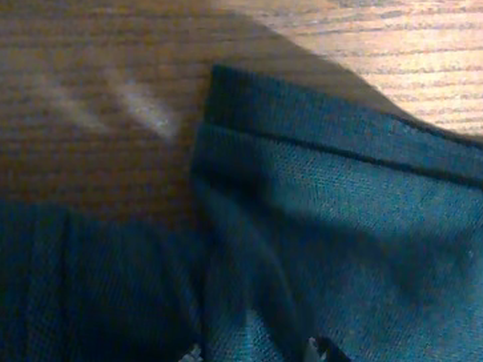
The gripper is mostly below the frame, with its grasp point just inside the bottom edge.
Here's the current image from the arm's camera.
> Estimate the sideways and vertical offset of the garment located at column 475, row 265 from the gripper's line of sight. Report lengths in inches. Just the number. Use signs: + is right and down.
2.6, 0.0
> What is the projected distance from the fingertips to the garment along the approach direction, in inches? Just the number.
1.4
